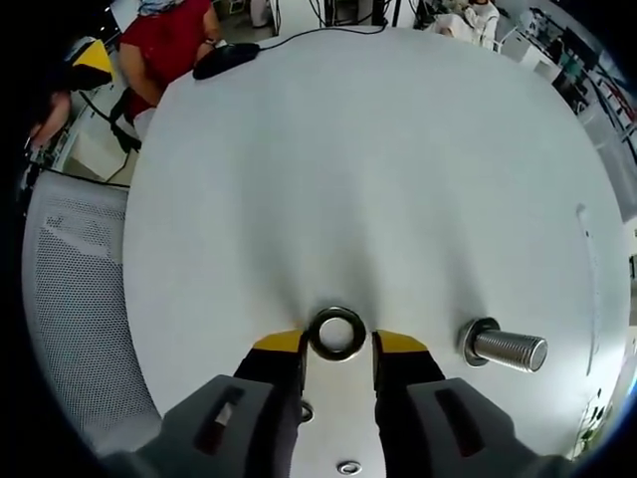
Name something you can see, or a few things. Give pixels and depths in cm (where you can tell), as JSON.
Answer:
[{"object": "white table", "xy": [379, 179], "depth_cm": 14.9}, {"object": "large steel washer", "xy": [336, 332], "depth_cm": 12.5}, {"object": "large upright bolt", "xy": [505, 348]}]

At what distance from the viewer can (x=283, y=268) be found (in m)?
0.137

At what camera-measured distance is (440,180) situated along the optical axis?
14.7 centimetres

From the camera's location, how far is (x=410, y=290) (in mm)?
129

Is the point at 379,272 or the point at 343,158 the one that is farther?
the point at 343,158

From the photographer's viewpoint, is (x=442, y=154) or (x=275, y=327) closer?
(x=275, y=327)

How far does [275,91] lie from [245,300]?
0.211 meters

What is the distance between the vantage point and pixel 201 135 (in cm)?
17.4

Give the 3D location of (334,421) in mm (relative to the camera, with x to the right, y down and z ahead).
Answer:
(5, 126, 109)

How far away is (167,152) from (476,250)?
0.318 metres

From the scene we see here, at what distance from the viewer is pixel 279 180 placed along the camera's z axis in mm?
153

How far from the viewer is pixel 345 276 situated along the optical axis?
0.134 metres

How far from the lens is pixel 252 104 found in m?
0.180

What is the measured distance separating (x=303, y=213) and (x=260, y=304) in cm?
6.8

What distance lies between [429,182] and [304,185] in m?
0.097

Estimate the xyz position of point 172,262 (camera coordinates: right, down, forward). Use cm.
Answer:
(-13.0, 1.7, 14.2)

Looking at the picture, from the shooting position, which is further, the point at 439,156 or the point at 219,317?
the point at 439,156

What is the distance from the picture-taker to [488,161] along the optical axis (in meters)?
0.152
